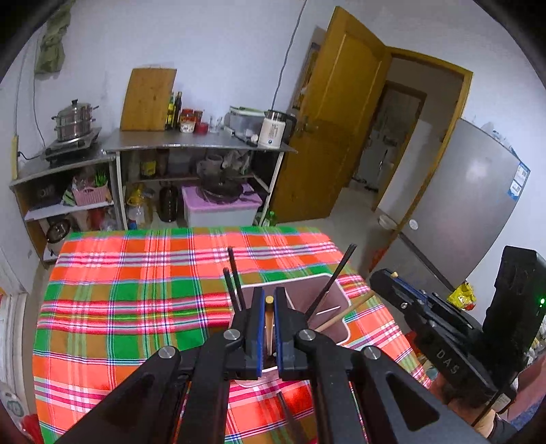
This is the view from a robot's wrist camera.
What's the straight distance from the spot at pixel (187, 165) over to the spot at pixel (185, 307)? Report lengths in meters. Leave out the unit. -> 1.3
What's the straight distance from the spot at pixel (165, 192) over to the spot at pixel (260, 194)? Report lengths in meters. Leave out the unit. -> 0.7
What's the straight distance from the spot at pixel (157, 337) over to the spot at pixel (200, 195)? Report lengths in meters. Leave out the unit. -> 1.2
